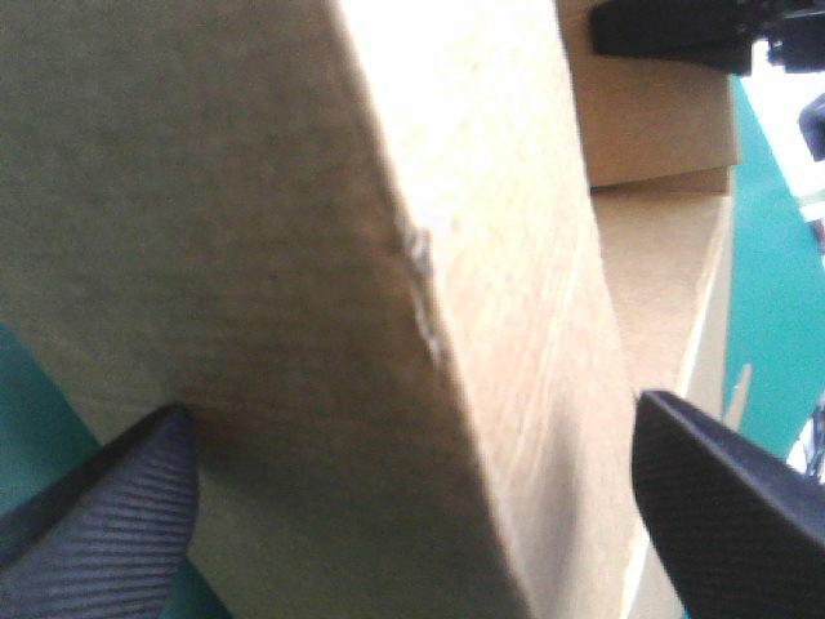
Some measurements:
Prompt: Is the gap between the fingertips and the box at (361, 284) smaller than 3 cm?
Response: no

